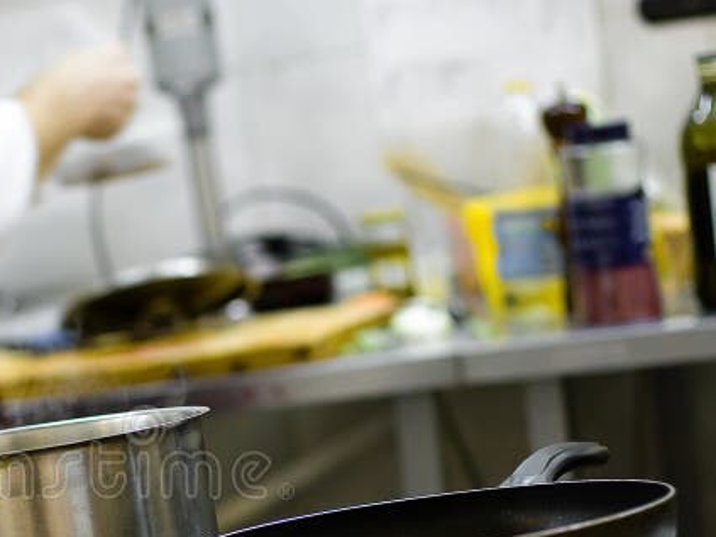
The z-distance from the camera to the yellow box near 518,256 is 2.9m.
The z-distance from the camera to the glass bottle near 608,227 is 2.7m.
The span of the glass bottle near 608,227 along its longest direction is 0.2m.
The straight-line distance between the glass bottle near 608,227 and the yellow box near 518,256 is 0.2m.
